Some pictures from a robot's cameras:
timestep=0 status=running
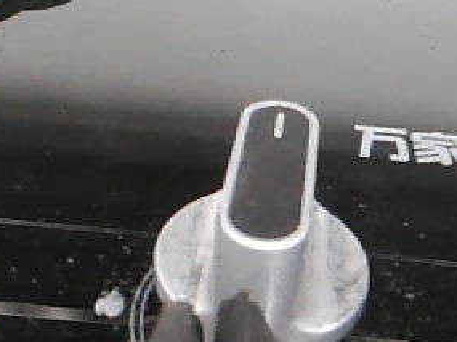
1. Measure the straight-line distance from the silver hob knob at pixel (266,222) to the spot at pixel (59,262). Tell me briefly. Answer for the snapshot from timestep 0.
Around 0.065 meters.
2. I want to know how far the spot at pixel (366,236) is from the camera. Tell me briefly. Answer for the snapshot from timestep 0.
0.193 meters, roughly.
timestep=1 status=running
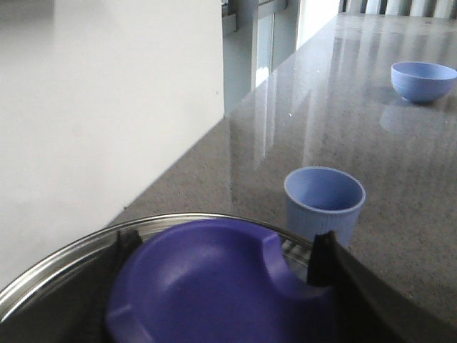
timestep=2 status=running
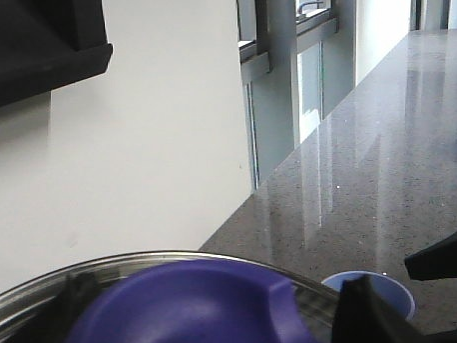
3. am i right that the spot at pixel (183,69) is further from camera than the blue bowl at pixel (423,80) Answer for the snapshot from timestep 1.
No.
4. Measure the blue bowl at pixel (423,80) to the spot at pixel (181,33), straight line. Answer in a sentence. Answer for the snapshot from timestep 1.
I get 0.568 meters.
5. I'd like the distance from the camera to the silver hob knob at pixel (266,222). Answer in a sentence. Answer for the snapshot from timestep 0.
I'd say 0.131 meters.
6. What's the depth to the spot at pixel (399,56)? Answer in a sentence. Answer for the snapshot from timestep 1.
Its depth is about 1.286 meters.
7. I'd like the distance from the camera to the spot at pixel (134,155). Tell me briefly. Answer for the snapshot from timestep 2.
Maybe 0.560 meters.
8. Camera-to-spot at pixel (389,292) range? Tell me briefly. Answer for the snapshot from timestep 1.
Maybe 0.080 meters.
